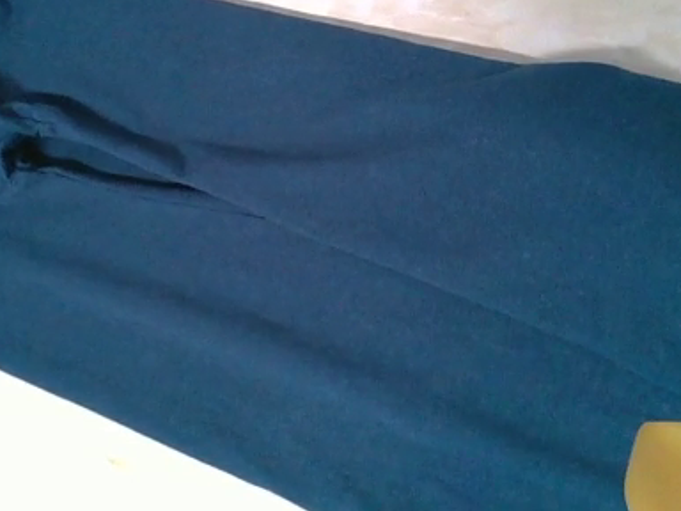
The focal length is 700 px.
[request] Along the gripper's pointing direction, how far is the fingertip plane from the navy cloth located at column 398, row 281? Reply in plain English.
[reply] The axial distance from the jaws to the navy cloth located at column 398, row 281 is 0.167 metres.
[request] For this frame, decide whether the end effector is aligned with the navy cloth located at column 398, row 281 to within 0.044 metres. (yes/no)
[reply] No
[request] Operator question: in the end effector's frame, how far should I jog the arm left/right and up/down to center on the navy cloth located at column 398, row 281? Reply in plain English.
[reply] In the end effector's frame, pointing the fingers straight at the navy cloth located at column 398, row 281 calls for a shift of 0.046 metres right and 0.079 metres down.
